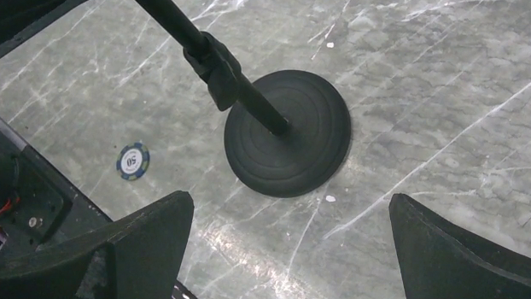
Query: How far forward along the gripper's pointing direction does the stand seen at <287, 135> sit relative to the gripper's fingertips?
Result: Roughly 135 mm.
